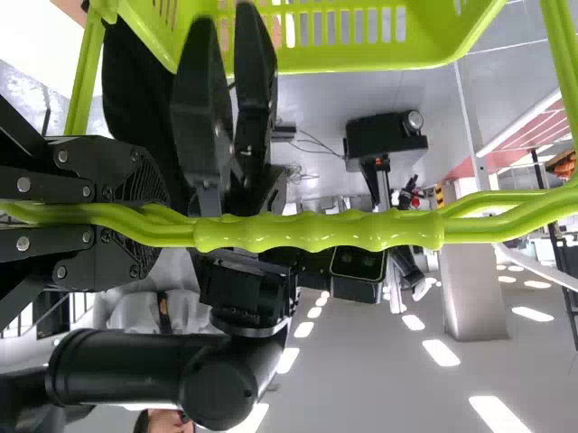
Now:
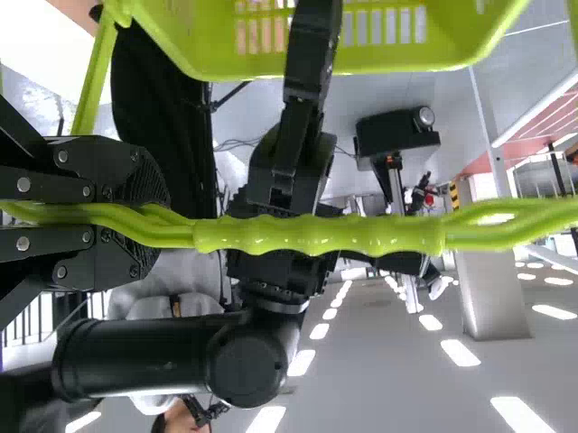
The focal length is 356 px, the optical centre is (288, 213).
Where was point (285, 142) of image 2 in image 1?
moved
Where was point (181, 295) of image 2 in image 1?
[169, 291]
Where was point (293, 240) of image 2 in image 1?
moved
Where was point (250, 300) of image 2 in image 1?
moved
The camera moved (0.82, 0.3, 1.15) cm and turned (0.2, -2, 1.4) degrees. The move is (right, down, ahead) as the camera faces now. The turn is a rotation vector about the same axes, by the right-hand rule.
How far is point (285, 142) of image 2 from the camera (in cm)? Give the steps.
Same point in image 1: it moved, so can't triangulate
Depth ≈ 22.3 cm
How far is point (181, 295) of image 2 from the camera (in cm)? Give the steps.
Same point in image 1: (169, 291)
Lens distortion: small
Without the rotation = (169, 291) rotated by (-0.2, 2, -1.4) degrees = (185, 294)
Disparity in x = 185 - 181 = 4 px, too small to triangulate
Depth ≈ 127.5 cm
